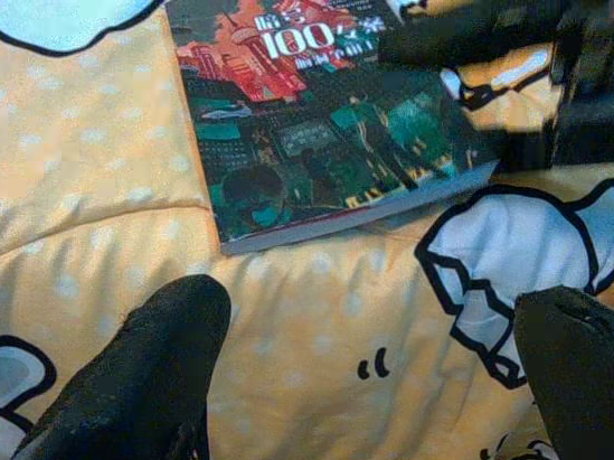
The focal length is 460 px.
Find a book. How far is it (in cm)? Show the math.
Pixel: (323, 140)
Edges: (194, 129), (438, 73)
Size in pixels = sqrt((438 - 194)**2 + (129 - 73)**2) = 250 px
Physical size ~ 14.5 cm
Depth = focal length * physical size / size in pixels = 460 * 14.5 / 250 = 26.7 cm
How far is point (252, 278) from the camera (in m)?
0.221
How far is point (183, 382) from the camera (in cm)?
7.6
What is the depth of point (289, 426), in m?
0.273
